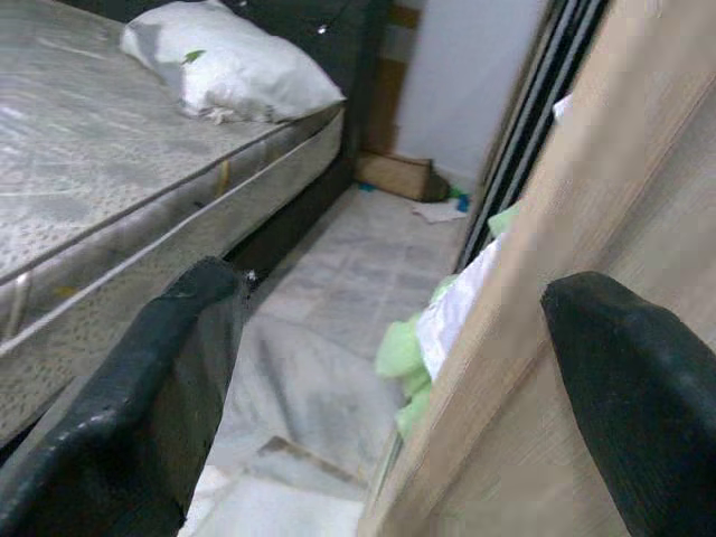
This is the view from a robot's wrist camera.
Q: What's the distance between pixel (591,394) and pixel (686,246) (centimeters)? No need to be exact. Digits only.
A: 4
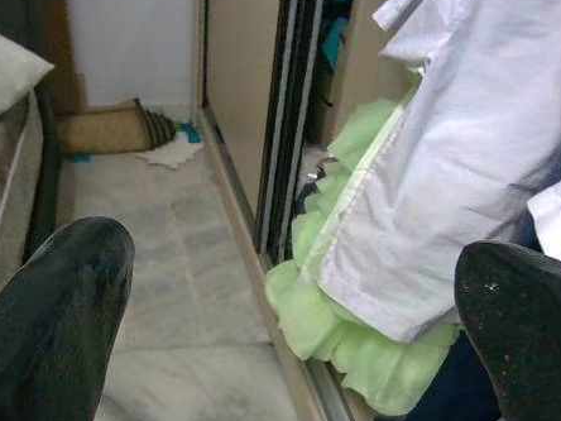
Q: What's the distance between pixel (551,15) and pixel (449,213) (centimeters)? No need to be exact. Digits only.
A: 23
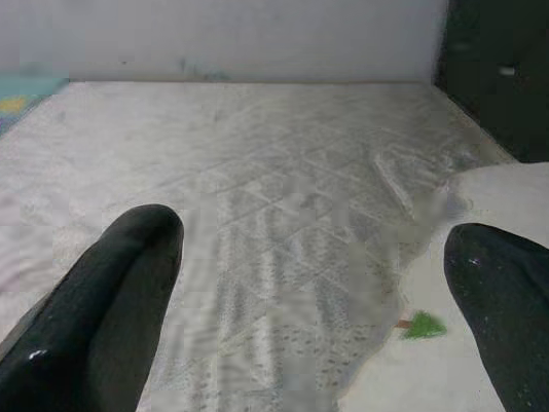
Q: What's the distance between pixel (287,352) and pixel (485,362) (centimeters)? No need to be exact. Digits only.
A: 46
